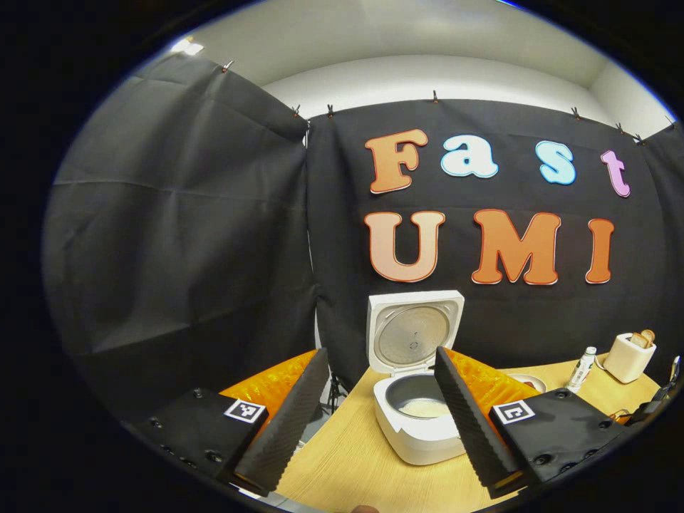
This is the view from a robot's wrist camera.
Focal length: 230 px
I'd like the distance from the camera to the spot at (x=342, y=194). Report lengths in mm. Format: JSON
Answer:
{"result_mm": 977}
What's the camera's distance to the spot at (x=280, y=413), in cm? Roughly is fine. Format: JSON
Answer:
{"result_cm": 7}
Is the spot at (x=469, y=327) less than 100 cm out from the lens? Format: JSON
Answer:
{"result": true}
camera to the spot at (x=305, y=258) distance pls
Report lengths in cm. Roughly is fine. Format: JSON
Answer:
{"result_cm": 100}
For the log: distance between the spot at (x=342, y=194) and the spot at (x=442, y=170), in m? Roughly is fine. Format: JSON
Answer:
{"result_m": 0.45}
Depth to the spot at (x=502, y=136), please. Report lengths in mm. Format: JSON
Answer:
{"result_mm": 656}
